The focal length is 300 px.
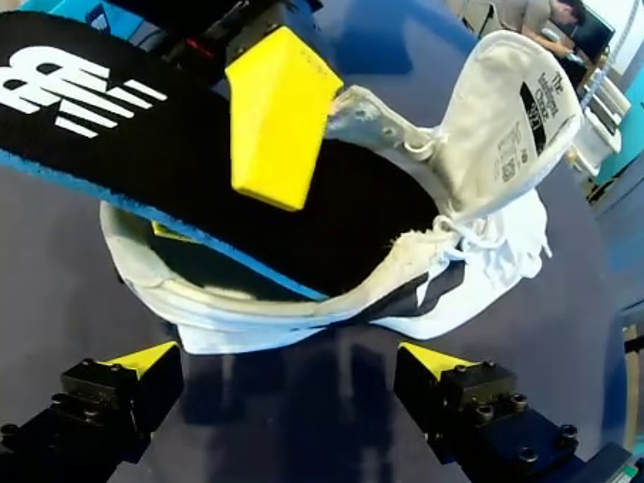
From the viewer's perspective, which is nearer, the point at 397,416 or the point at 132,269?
the point at 132,269

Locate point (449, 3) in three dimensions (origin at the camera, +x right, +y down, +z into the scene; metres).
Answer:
(0.924, -1.582, 1.420)

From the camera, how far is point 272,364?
0.18 m

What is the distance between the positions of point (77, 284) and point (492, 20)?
210.7cm

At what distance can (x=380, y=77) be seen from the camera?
318mm

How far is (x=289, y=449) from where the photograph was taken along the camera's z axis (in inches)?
6.13

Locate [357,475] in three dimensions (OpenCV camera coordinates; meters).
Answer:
(0.028, 0.152, 0.152)

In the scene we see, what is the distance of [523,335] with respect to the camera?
0.20 m

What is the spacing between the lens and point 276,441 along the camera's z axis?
157 mm

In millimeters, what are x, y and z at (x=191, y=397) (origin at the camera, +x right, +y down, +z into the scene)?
(-81, 101, 161)

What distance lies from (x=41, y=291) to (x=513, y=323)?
396mm

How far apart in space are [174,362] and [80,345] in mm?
140

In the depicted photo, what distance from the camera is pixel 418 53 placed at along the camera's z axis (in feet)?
1.20

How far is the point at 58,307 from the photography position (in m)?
0.17

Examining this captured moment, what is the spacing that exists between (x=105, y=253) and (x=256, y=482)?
0.20 m

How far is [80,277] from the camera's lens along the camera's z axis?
180mm

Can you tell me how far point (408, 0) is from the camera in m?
0.50

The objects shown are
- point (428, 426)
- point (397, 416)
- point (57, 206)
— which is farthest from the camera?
point (57, 206)

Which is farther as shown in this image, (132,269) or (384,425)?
(384,425)

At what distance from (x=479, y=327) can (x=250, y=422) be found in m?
0.18

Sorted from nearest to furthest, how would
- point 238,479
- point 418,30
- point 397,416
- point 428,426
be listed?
point 428,426 < point 238,479 < point 397,416 < point 418,30

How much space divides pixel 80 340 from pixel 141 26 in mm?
512

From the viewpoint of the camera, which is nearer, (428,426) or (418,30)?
(428,426)
